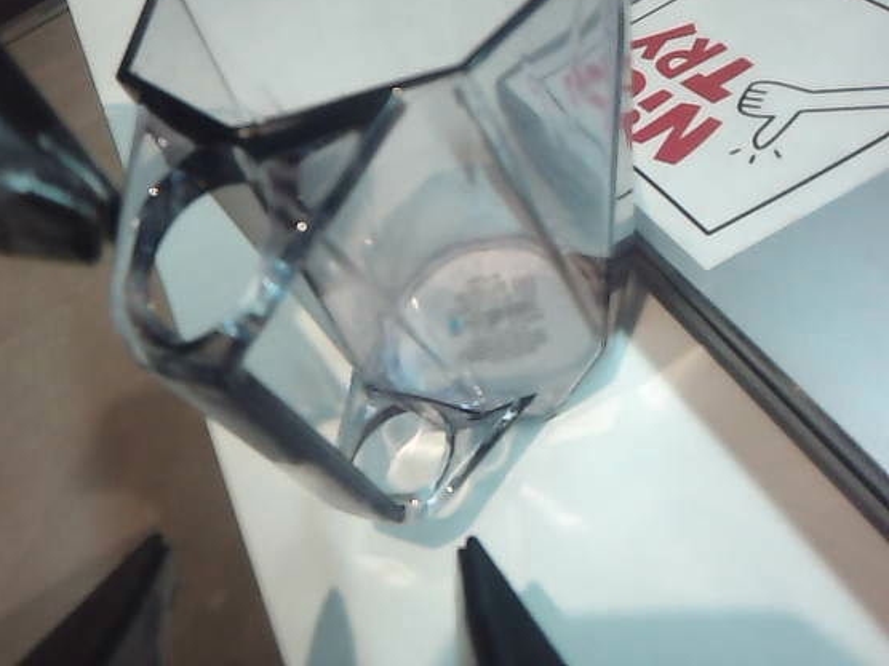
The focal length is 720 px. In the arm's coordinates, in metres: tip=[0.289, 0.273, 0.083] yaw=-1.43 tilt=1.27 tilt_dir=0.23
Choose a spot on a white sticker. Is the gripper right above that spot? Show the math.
White sticker: pixel (761, 77)
Spot straight below the gripper: below the picture
Gap right in the picture ≈ 0.093 m
Gap up in the picture ≈ 0.124 m
Picture right, in the arm's axes = (cos(yaw), sin(yaw)) = (cos(-1.43), sin(-1.43)) = (0.140, -0.990)
Picture up, in the arm's axes = (-sin(yaw), cos(yaw)) = (0.990, 0.140)
Move = gap right * picture right + gap up * picture up = 0.093 * (0.140, -0.990) + 0.124 * (0.990, 0.140) = (0.136, -0.075) m
Target = tip + move = (0.289, 0.273) + (0.136, -0.075) = (0.425, 0.198) m
Length of the move = sqrt(0.136^2 + (-0.075)^2) = 0.155 m
Lined up (within 0.02 m)? 0.155 >= 0.02, so no
